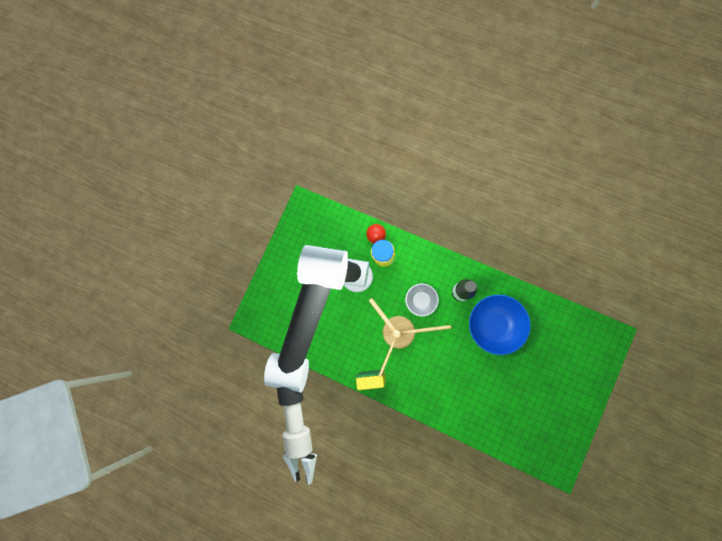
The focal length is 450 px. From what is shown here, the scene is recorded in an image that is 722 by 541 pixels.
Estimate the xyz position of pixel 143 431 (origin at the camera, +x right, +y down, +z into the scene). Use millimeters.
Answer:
(-1060, 787, 2214)

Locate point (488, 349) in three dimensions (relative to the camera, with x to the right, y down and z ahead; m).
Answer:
(0.393, 0.243, 1.394)

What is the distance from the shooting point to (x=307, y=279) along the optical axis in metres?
0.899

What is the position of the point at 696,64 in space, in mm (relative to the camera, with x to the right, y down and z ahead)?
(1597, -982, 2159)

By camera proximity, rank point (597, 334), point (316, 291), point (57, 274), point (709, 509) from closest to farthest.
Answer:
point (316, 291) < point (597, 334) < point (709, 509) < point (57, 274)

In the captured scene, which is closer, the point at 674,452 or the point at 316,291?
the point at 316,291

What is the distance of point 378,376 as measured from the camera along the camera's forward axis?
1.177m

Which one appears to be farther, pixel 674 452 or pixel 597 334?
pixel 674 452

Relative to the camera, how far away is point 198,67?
2421mm

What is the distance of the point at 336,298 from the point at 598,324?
83.3 cm

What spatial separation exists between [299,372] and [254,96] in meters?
1.803

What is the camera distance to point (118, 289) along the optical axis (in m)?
2.315

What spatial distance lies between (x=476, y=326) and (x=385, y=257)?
0.366 metres

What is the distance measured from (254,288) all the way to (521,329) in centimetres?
87.6

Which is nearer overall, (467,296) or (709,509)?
(467,296)

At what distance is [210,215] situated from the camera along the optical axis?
2.314 meters

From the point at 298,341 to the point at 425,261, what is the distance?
63.9 cm

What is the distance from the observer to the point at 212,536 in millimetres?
2122

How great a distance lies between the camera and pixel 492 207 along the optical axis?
7.134ft

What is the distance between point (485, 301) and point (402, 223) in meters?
0.879

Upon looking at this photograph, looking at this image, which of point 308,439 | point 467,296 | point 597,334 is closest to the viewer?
point 308,439

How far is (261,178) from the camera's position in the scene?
2.310m

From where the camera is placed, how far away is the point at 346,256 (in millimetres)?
921
